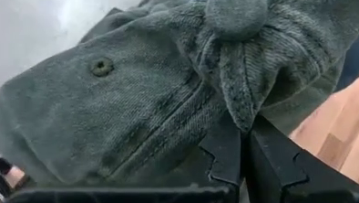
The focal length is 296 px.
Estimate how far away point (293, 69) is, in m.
0.094
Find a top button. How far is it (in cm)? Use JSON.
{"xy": [236, 8], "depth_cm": 9.4}
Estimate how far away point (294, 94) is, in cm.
10.2
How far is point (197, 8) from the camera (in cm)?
10.3
